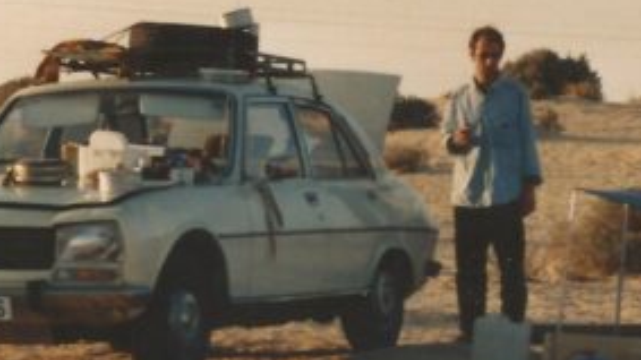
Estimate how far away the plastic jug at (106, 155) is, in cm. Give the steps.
Edge pixels: (94, 130), (94, 184)
Actual span ≈ 29.1 cm
Apparent span = 184 - 130 = 54 px
Focal length ≈ 2080 px
Distance from the camera = focal length · actual span / apparent span = 2080 · 29.1 / 54 = 1120.9 cm
